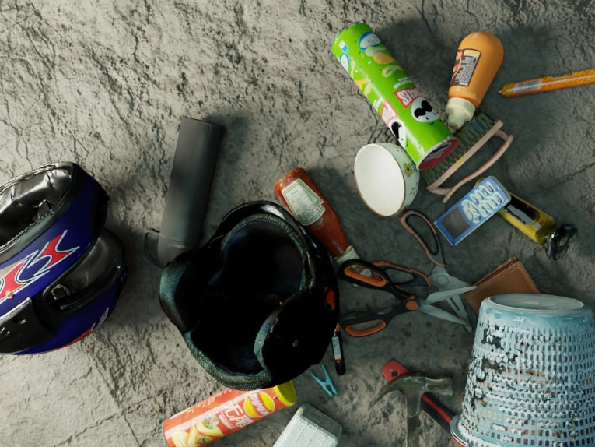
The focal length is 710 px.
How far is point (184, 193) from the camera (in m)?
1.10
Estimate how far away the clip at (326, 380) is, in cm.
115.6
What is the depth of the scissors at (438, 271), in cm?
111.6
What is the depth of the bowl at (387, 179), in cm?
108.0
